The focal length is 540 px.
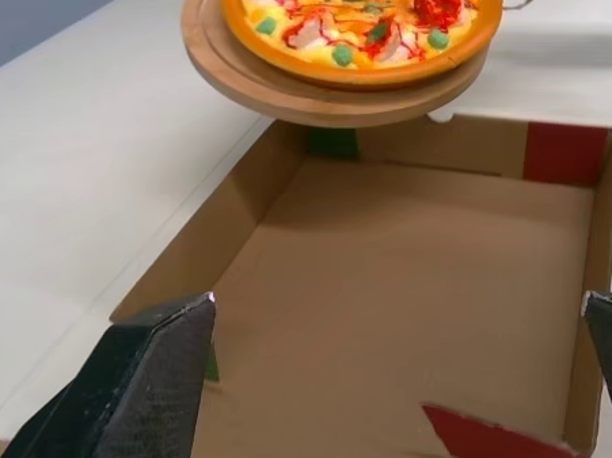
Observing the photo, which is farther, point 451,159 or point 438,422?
point 451,159

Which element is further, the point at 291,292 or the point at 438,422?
the point at 291,292

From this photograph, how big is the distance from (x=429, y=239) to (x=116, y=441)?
10.97 inches

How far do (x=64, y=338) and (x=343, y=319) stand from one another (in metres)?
0.171

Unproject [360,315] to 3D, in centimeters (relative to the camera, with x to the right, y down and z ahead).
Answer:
(3.0, 4.7, 28.8)

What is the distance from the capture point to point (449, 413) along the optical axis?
20.1cm

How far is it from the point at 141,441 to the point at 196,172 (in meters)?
0.382

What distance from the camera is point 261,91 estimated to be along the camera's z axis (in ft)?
0.972

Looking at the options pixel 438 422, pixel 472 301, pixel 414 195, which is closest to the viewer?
pixel 438 422

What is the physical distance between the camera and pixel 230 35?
1.050 ft

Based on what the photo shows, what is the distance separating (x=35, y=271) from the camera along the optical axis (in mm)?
382

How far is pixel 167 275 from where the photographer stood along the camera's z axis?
0.298m

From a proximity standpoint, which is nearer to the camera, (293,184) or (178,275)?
(178,275)

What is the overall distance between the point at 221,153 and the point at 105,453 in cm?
40.2

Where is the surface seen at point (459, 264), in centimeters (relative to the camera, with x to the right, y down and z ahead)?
(8.8, 2.1, 30.1)

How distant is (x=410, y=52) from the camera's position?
0.956 ft

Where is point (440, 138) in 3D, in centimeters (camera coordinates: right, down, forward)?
(9.1, -6.1, 35.9)

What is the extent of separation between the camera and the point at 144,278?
28.5cm

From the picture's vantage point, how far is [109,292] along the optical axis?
351 mm

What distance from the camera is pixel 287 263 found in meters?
0.334

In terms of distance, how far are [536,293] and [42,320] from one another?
0.975 feet

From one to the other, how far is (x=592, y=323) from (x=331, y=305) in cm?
21.0

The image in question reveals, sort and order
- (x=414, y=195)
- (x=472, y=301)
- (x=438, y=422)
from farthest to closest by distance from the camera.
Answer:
(x=414, y=195)
(x=472, y=301)
(x=438, y=422)
